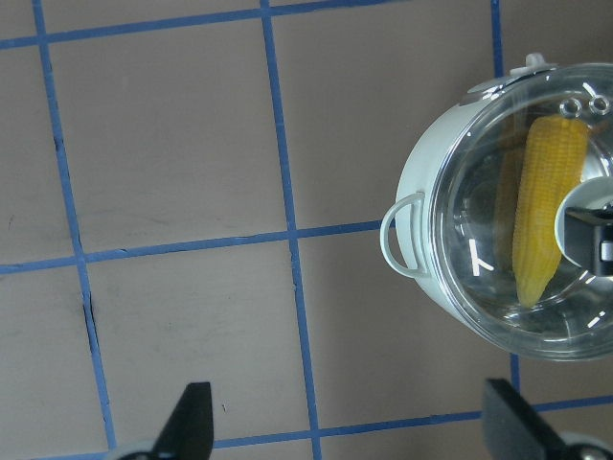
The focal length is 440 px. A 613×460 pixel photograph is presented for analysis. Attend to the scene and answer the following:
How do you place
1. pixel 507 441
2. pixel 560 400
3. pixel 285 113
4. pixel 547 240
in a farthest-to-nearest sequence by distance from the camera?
pixel 560 400
pixel 285 113
pixel 547 240
pixel 507 441

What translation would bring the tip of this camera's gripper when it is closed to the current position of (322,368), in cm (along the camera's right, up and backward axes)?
(0.2, -10.3, -35.3)

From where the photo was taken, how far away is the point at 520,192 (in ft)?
1.38

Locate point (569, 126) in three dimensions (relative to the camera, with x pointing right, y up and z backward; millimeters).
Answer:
(228, 91, -390)

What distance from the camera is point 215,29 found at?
0.47m

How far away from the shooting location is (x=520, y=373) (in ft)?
1.69

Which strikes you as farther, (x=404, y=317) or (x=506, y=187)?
(x=404, y=317)

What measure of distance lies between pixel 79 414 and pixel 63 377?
0.160 ft

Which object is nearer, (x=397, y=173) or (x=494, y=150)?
(x=494, y=150)

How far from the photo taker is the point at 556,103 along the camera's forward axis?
0.38 metres

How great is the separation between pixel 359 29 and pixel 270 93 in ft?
0.38

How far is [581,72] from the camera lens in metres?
0.35

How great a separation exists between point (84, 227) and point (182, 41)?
0.23 metres

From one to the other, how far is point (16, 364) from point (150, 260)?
203 millimetres

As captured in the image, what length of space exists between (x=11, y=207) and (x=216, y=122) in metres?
0.25

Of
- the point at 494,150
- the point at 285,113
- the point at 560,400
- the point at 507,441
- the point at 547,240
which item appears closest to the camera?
the point at 507,441

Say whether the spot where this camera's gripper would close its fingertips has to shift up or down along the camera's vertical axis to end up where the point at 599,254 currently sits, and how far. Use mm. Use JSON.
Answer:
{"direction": "up", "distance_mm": 45}

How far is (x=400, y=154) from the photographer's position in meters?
0.48

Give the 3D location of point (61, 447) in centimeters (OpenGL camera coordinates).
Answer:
(-29.6, -25.9, -52.4)

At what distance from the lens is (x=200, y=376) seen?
1.685 ft

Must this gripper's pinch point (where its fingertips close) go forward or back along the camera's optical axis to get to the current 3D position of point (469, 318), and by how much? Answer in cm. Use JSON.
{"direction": "forward", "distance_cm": 20.7}

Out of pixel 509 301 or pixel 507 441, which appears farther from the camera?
pixel 509 301

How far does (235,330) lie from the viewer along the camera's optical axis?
0.51m

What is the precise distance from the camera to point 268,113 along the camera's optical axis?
0.48 metres

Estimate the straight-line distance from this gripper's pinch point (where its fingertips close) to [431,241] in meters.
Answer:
0.22

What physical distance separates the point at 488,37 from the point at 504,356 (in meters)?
0.36

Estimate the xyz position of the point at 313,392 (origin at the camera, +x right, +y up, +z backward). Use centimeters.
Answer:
(0.3, -19.0, -51.7)
